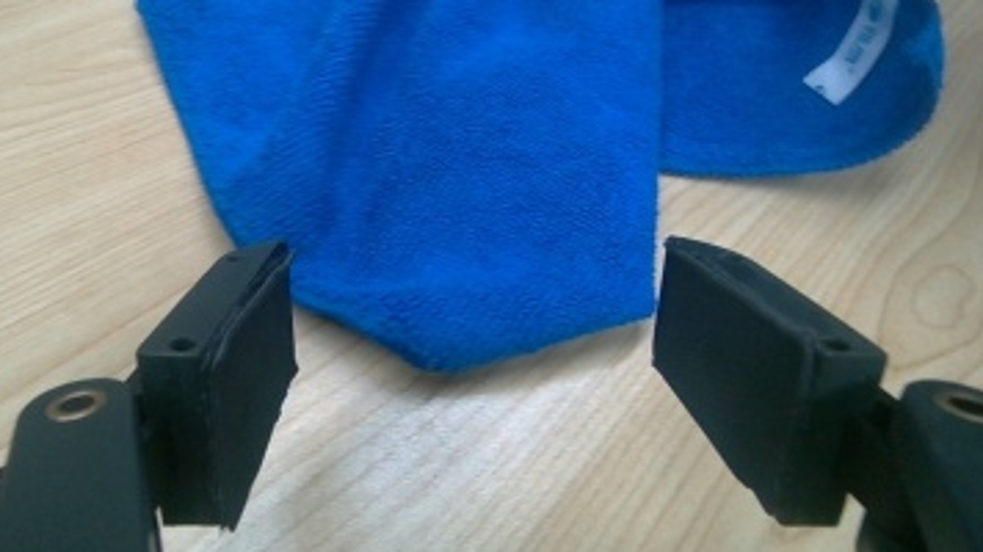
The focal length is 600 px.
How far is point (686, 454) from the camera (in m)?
0.134
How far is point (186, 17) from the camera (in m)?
0.211
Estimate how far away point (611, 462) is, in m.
0.132
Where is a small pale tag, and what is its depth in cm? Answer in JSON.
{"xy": [843, 70], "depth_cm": 20.0}
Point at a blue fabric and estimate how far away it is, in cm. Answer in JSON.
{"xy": [448, 75], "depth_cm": 19.2}
